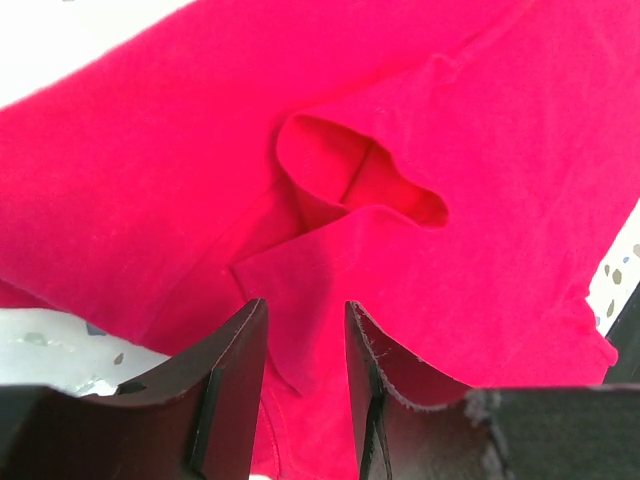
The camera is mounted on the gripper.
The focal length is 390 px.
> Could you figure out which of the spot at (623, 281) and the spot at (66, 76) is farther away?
the spot at (623, 281)
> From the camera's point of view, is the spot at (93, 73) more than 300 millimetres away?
no
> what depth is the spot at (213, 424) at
73 millimetres
